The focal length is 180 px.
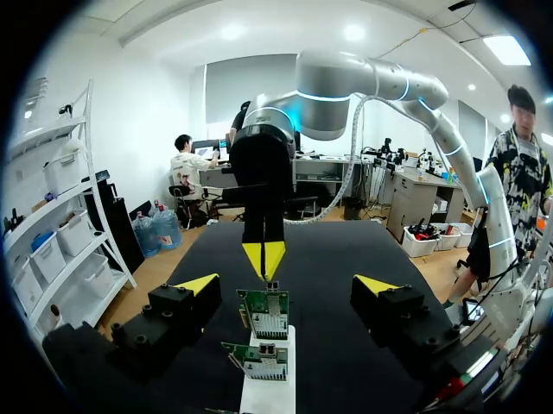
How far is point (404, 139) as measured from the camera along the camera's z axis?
2.530m

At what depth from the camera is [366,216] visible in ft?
8.029

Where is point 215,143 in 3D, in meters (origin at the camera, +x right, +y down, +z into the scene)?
(-1.177, -1.140, 2.769)

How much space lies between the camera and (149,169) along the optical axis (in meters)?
1.938

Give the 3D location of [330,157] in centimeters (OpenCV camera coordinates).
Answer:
(67.1, -79.5, 256.1)

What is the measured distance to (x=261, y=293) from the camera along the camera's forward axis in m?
0.202

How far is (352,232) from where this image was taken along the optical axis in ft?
1.988

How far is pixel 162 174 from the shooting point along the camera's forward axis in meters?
2.250

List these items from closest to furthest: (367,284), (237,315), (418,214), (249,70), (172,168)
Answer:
(367,284) → (237,315) → (418,214) → (172,168) → (249,70)

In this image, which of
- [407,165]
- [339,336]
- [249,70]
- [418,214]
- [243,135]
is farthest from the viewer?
[249,70]

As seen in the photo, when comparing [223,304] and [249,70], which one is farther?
[249,70]

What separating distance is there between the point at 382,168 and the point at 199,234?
8.246ft

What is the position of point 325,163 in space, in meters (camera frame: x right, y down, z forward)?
(0.623, -0.740, 2.721)

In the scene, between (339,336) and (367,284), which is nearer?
(367,284)

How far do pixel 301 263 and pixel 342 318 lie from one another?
0.645 feet

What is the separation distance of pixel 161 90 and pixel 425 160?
4221mm

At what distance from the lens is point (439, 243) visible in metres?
1.461

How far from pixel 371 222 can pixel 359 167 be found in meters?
2.198

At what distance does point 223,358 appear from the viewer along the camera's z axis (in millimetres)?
222

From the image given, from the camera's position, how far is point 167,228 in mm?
1631

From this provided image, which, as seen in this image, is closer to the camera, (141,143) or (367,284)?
(367,284)

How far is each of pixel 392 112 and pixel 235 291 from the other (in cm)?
339.0

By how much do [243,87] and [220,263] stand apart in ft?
9.999
